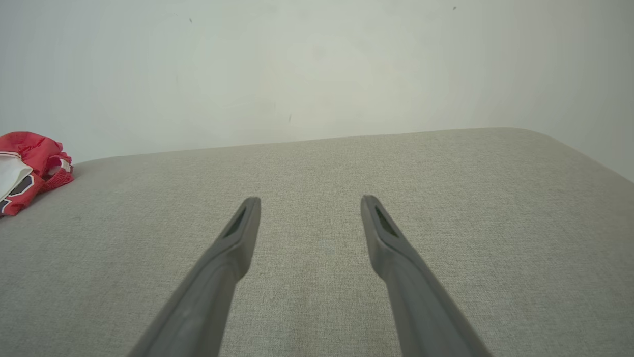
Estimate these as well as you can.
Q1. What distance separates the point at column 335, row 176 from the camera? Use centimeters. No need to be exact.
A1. 34

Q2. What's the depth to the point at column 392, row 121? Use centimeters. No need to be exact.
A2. 64

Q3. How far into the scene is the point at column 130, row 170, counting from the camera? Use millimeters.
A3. 445

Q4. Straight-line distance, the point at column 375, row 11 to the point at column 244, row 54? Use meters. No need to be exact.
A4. 0.30

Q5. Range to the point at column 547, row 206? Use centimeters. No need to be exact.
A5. 25

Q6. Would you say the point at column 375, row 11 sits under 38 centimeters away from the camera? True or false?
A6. False.

